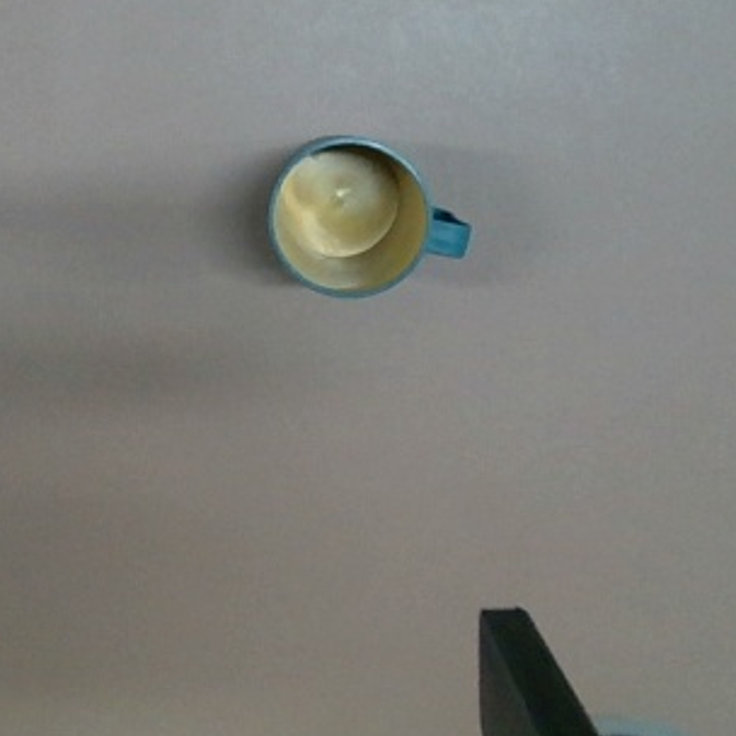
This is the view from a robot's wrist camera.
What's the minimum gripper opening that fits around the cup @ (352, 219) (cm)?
9.2cm

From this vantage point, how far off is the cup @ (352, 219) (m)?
0.562m

